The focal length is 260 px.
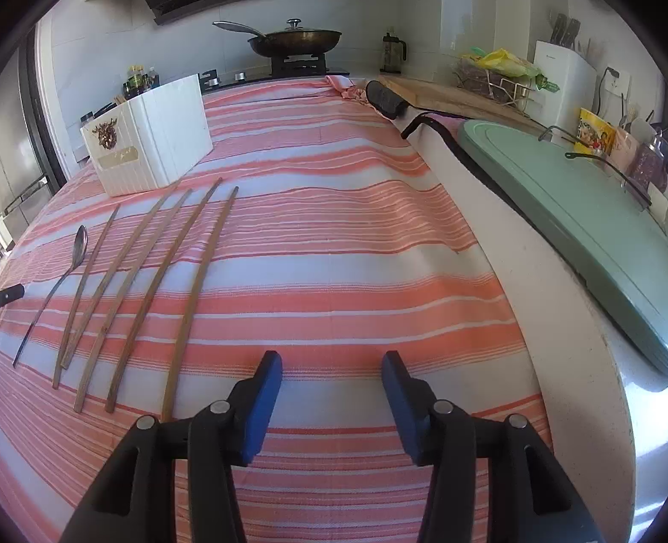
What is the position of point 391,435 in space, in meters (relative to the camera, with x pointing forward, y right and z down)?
(0.094, 0.025, 0.069)

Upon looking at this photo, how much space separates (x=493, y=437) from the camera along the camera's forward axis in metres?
0.06

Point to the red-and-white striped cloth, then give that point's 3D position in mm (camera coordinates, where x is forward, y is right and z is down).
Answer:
(335, 256), at (168, 1, -9)

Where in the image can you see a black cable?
[448, 140]

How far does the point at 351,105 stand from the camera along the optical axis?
1.528 ft

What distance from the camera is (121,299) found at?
0.14m

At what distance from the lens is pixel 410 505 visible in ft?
0.23

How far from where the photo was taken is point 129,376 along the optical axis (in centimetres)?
10.9

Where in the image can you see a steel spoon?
[81, 243]

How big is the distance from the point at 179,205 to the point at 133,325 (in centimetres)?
13.7

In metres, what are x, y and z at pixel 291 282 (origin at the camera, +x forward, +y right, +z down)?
(0.154, -0.025, 0.007)

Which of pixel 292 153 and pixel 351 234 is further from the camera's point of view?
pixel 292 153

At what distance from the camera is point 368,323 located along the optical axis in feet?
0.44

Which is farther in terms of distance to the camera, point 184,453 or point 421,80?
point 421,80

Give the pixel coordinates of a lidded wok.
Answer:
(296, 38)

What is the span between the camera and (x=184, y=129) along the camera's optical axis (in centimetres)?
25.1

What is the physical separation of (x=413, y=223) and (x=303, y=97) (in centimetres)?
54.4

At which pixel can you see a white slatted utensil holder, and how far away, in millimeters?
[164, 132], 221 millimeters

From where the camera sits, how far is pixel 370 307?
14.1 cm

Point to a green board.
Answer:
(569,231)

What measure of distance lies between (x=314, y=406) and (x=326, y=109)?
508mm

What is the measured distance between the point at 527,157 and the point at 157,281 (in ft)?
0.92

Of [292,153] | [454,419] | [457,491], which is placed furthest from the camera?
[292,153]
